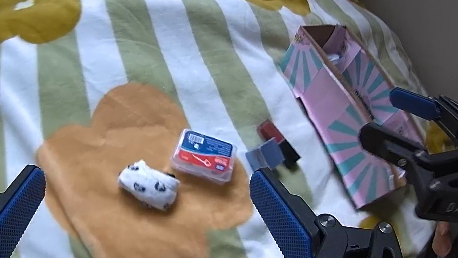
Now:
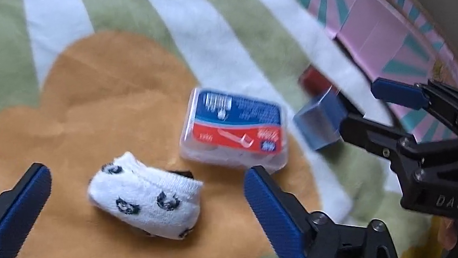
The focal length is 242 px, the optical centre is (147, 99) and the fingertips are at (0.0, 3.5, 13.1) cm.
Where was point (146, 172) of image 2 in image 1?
[150, 171]
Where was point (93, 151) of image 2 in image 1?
[121, 157]
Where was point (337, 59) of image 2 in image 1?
[295, 114]
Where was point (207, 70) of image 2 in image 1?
[195, 116]
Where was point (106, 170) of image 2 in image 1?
[130, 167]
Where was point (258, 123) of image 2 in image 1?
[216, 154]
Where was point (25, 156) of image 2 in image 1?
[78, 156]
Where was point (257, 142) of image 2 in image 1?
[213, 164]
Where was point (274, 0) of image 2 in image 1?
[257, 66]
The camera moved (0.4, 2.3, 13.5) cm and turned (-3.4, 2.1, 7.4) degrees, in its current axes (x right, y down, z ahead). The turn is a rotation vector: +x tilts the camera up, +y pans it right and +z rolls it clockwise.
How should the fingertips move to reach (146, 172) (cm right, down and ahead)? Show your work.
Same point in image 1: (150, 171)
Lens distortion: too large to triangulate
Depth ~ 13.8 cm
Right of the camera = (x - centre x) * depth / focal length = (146 - 147) * 13.8 / 242 = -0.1 cm
Down from the camera = (y - centre y) * depth / focal length = (172 - 99) * 13.8 / 242 = 4.2 cm
Offset = (right, down, depth) - fingertips = (-0.1, 4.2, 13.8) - (0.0, 3.5, 13.1) = (-0.1, 0.7, 0.7) cm
Is that point where the fingertips would close? maybe
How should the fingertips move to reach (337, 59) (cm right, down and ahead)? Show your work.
Same point in image 1: (295, 114)
Lens distortion: too large to triangulate
Depth ~ 22.1 cm
Right of the camera ~ 23.0 cm
Down from the camera ~ -4.7 cm
Offset = (right, down, depth) - fingertips = (23.0, -4.7, 22.1) - (0.0, 3.5, 13.1) = (23.0, -8.2, 9.0) cm
Is that point where the fingertips would close? no
